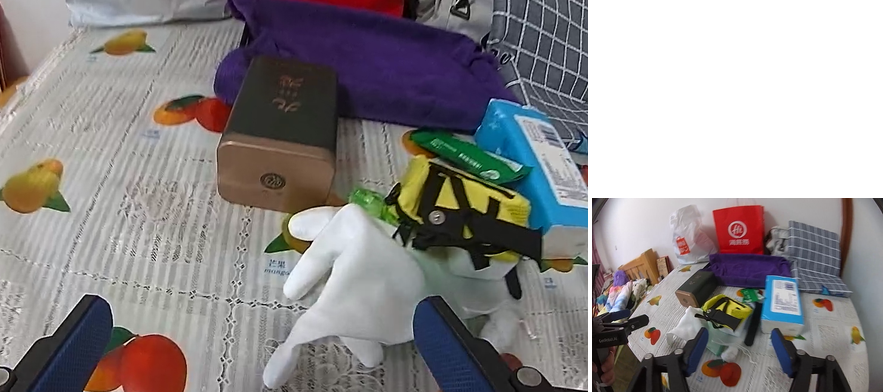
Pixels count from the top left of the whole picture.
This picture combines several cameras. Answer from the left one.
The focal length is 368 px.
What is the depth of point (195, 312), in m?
0.226
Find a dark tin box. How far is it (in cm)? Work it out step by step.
Pixel: (279, 132)
Opposite edges: (227, 123), (335, 148)
Size in the image = sqrt((335 - 227)**2 + (148 - 123)**2) = 111 px
Physical size ~ 7.6 cm
Distance = focal length * physical size / size in the image = 368 * 7.6 / 111 = 25.2 cm
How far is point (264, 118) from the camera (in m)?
0.254
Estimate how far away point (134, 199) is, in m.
0.278
